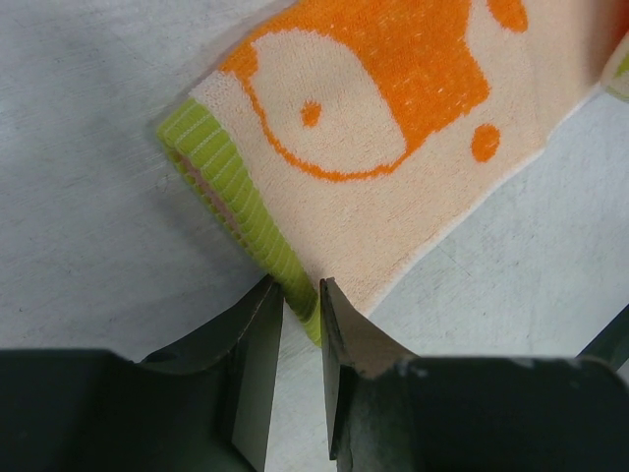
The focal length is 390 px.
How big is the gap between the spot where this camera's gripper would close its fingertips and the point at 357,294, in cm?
3.9

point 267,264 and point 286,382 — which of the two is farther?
point 286,382

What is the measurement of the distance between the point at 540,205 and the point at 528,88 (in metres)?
0.085

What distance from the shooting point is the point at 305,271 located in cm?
15.4

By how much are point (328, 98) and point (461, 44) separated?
0.066 m

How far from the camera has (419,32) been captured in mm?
142

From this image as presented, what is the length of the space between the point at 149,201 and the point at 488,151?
6.26 inches

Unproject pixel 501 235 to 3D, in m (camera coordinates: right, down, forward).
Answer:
(0.114, -0.003, 0.232)

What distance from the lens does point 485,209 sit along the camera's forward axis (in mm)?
213

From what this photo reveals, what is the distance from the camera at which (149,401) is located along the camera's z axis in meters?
0.043

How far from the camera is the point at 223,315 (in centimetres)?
10.1

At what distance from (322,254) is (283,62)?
0.239 feet

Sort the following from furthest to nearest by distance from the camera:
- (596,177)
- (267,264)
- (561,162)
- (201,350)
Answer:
1. (596,177)
2. (561,162)
3. (267,264)
4. (201,350)

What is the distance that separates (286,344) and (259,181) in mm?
75

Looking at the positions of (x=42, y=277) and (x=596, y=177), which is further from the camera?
(x=596, y=177)

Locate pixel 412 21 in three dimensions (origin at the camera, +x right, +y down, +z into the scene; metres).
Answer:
(0.036, -0.080, 0.139)

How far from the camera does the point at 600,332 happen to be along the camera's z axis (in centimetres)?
41.4

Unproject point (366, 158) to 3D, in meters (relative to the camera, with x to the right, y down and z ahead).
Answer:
(0.021, -0.032, 0.151)

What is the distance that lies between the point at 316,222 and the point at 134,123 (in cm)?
7.2

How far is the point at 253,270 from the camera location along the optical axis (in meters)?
0.145

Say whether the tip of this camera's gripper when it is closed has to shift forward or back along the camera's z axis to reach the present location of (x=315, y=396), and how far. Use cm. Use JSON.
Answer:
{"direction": "forward", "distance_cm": 4.3}

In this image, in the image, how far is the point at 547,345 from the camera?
0.342 meters

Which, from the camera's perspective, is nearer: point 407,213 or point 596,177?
point 407,213

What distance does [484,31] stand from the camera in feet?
0.521

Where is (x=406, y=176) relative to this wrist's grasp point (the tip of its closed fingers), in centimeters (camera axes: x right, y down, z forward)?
(4.6, -4.5, 1.8)

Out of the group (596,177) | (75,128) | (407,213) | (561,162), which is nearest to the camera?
(75,128)

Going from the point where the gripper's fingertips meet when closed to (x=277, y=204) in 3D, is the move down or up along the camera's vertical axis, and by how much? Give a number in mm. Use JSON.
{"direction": "up", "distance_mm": 30}
